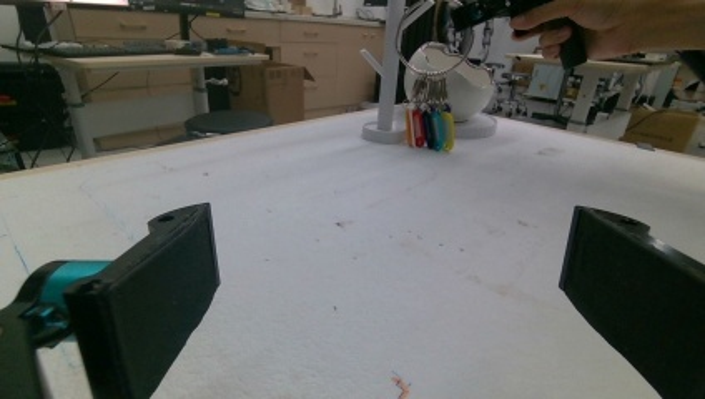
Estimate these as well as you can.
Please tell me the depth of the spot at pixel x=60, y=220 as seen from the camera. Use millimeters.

255

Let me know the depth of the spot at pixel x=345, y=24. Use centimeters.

303.2

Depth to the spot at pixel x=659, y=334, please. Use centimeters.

6.5

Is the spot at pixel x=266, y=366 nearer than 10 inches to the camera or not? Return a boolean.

true

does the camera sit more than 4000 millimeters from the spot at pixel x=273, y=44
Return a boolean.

false

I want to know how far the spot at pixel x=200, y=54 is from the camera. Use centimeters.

150.8

